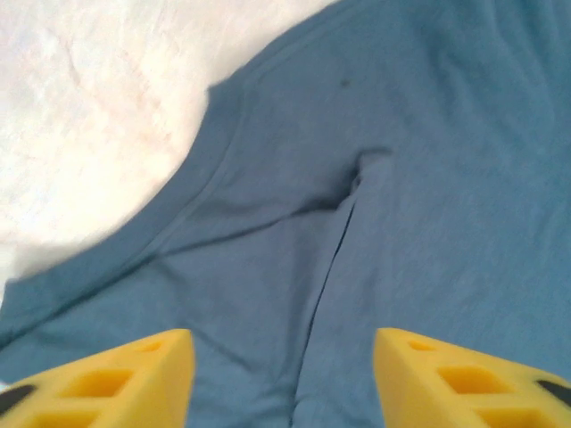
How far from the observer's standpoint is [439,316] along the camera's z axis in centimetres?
24.0

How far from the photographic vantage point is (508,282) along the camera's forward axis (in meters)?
0.25

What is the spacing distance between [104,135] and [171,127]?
3.8cm

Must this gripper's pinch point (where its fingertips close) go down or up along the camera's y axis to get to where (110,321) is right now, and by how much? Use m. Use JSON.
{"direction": "down", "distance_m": 0.028}

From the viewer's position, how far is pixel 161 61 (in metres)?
0.20

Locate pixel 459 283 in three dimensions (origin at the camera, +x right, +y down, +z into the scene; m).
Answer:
(0.123, 0.047, 0.240)

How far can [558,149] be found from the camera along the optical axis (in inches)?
9.65

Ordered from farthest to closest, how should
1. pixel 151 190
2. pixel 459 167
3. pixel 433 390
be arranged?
pixel 459 167, pixel 151 190, pixel 433 390

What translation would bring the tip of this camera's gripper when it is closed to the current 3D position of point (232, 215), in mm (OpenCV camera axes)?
(-30, -35, 120)

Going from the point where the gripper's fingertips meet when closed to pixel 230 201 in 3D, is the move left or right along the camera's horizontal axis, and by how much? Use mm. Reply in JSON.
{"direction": "left", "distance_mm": 31}

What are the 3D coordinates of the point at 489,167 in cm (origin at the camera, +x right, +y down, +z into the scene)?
(14.3, -3.3, 23.8)

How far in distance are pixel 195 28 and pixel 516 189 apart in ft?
0.77

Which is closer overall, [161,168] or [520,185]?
[161,168]

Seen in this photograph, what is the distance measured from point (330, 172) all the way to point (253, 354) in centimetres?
12.5

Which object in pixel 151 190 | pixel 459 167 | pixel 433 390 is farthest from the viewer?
pixel 459 167

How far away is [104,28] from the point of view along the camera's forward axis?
195 mm

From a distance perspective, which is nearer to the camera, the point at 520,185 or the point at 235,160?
the point at 235,160

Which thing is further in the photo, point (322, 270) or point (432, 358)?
point (322, 270)

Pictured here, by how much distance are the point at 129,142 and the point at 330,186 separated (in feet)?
0.40

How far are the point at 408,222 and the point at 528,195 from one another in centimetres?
9.3

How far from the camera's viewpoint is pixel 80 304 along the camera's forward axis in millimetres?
202

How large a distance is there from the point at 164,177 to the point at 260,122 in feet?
0.22

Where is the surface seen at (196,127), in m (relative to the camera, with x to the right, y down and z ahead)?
(-0.049, -0.052, 0.207)

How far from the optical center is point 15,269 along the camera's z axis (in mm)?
195

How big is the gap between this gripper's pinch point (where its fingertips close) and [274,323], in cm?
13.3

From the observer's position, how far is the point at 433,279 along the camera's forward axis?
237 millimetres

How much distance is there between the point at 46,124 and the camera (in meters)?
0.19
